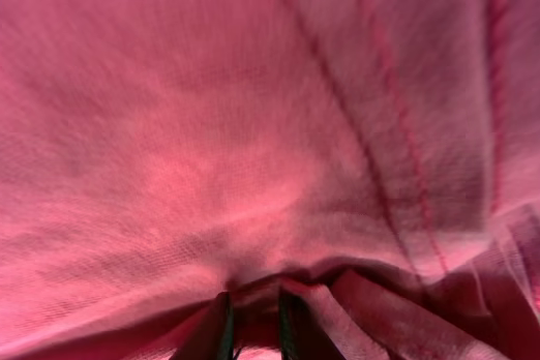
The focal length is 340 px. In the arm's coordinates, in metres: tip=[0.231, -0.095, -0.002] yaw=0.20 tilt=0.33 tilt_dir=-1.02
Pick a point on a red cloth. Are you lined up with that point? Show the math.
Red cloth: pixel (199, 148)
Where the gripper would land: (261, 297)
Error right in the picture ~ -0.011 m
Error up in the picture ~ 0.053 m
Picture right, in the arm's axes = (cos(yaw), sin(yaw)) = (cos(0.20), sin(0.20)) = (0.980, 0.199)
Picture up, in the arm's axes = (-sin(yaw), cos(yaw)) = (-0.199, 0.980)
Move = error right * picture right + error up * picture up = -0.011 * (0.980, 0.199) + 0.053 * (-0.199, 0.980) = (-0.021, 0.050) m
Goal = tip + move = (0.231, -0.095) + (-0.021, 0.050) = (0.210, -0.045) m
Length of the move = sqrt((-0.021)**2 + 0.050**2) = 0.054 m
Lined up (within 0.02 m)? 0.054 >= 0.02, so no
